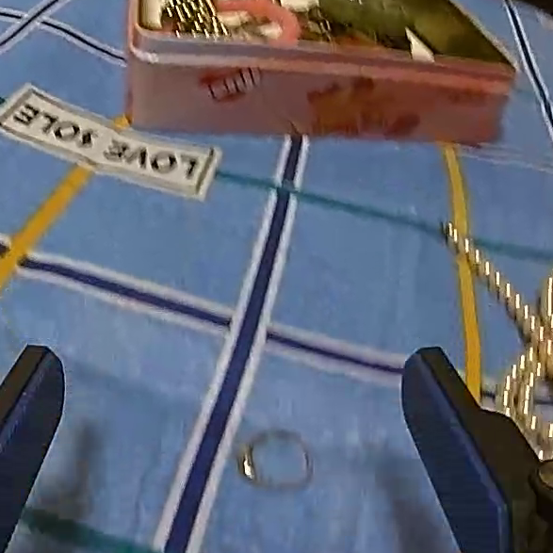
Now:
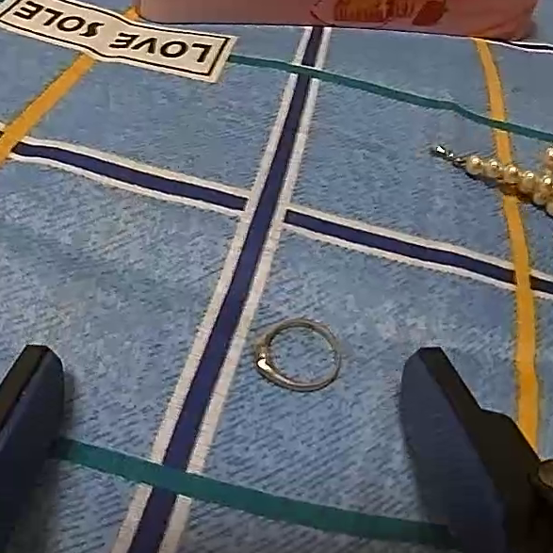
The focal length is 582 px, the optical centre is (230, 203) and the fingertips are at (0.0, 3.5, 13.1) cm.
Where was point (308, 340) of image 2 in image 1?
[283, 448]
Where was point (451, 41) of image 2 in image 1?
[421, 152]
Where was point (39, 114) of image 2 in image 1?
[41, 229]
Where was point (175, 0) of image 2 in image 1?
[165, 111]
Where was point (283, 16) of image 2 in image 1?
[264, 127]
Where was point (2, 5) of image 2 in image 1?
[1, 108]
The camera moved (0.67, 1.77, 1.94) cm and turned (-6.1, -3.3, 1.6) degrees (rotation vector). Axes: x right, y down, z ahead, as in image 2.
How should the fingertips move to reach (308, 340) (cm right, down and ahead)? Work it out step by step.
Match in image 1: (283, 448)
Lens distortion: too large to triangulate
Estimated depth ≈ 13.4 cm
Right of the camera = (x - centre x) × depth / focal length = (308 - 230) × 13.4 / 582 = 1.8 cm
Down from the camera = (y - centre y) × depth / focal length = (340 - 203) × 13.4 / 582 = 3.2 cm
From the fingertips = (right, down, depth) - fingertips = (1.8, 3.2, 13.4) - (0.0, 3.5, 13.1) = (1.8, -0.3, 0.3) cm
Would the fingertips close on that exact spot? yes
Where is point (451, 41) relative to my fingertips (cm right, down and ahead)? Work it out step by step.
Match in image 1: (421, 152)
Lens distortion: too large to triangulate
Estimated depth ≈ 24.8 cm
Right of the camera ≈ 10.2 cm
Down from the camera ≈ -7.5 cm
From the fingertips = (right, down, depth) - fingertips = (10.2, -7.5, 24.8) - (0.0, 3.5, 13.1) = (10.2, -11.0, 11.7) cm
Would the fingertips close on that exact spot? no
